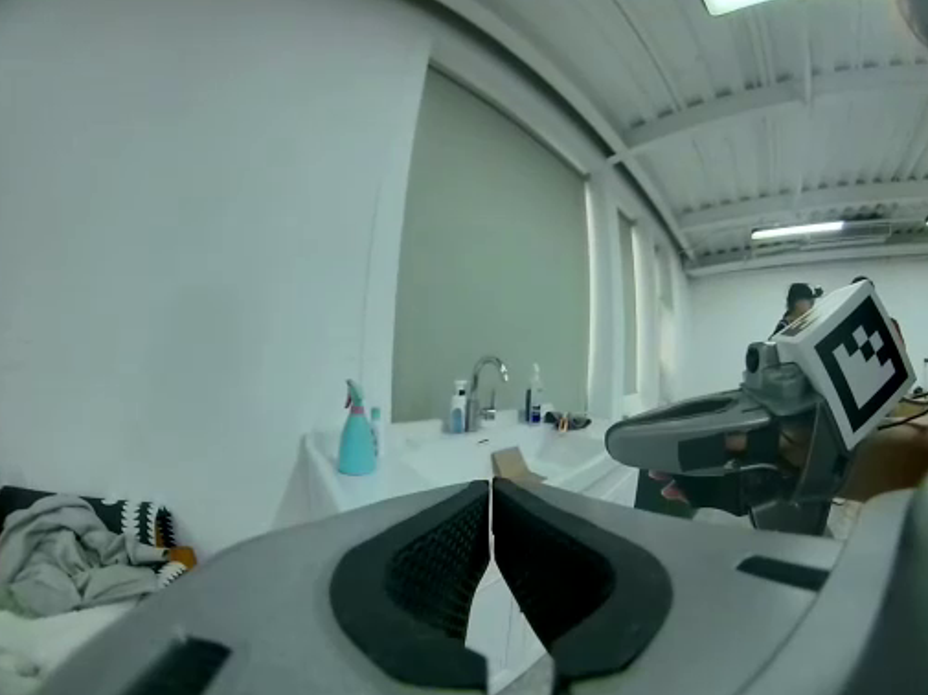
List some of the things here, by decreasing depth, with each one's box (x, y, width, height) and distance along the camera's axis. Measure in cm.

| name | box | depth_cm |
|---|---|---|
| white sink | [402, 425, 204, 60] | 75.8 |
| teal spray bottle | [338, 379, 39, 97] | 55.6 |

